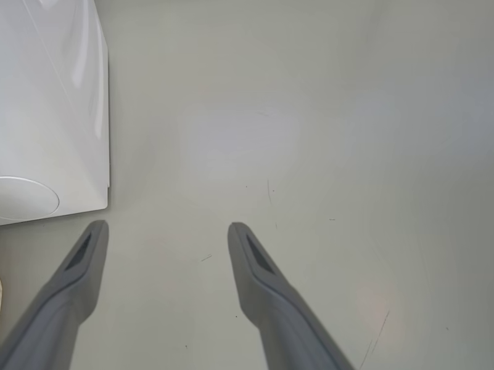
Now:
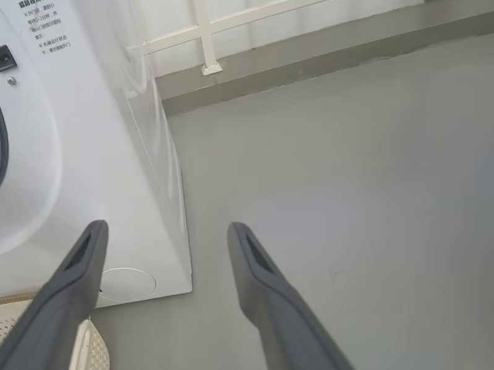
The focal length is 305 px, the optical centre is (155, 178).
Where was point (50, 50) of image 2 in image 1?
out of view
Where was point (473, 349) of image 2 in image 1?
[407, 275]
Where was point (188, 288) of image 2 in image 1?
[102, 204]
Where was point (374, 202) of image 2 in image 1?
[325, 110]
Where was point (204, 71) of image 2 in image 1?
out of view
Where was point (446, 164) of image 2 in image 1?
[407, 73]
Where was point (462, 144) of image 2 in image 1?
[426, 53]
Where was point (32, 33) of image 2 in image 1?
out of view
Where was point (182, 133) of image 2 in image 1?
[113, 14]
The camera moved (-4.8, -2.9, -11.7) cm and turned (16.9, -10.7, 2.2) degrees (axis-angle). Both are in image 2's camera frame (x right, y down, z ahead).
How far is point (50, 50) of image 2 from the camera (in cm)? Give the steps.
Match in image 1: out of view, so can't triangulate
Estimated depth: about 26.9 cm
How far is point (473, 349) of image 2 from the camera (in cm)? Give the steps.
Match in image 1: (407, 275)
Lens distortion: too large to triangulate
Estimated depth: about 34.7 cm
